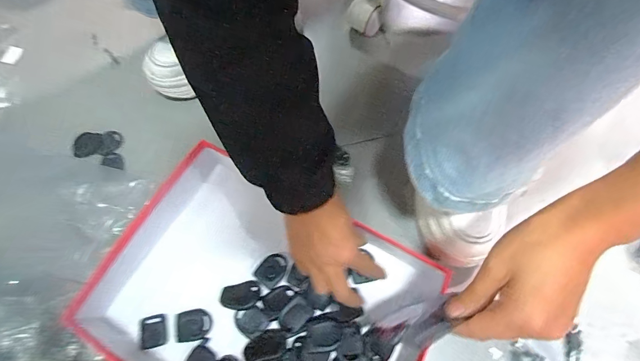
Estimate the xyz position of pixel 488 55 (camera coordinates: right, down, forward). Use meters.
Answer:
(0.111, -0.082, 0.215)

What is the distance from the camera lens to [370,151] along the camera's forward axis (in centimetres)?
45.1

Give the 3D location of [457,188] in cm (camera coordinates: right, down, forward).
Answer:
(11.1, 0.6, 26.5)

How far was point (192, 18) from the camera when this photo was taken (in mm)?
231

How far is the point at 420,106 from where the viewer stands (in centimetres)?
31.2

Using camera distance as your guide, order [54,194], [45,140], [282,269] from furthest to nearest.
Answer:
1. [45,140]
2. [54,194]
3. [282,269]

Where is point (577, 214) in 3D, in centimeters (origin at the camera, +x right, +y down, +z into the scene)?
(16.6, 2.2, 21.2)

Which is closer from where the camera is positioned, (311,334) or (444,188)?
(444,188)

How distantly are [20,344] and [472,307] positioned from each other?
0.432 meters

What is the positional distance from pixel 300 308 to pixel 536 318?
0.221 metres

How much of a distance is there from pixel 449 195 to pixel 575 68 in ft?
0.436

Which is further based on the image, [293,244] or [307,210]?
[293,244]

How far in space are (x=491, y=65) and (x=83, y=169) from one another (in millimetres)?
500

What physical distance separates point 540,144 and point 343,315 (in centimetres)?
26.5

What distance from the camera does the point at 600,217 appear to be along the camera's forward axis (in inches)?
8.03

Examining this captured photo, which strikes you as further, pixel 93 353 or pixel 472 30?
pixel 93 353

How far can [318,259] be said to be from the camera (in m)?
0.317

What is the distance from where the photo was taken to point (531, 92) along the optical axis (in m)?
0.183

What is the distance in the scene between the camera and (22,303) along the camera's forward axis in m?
0.362

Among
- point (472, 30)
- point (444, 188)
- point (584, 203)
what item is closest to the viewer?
point (584, 203)

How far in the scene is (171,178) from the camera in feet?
1.245

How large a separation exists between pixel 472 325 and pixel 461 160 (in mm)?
119

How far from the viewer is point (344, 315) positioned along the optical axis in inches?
14.46
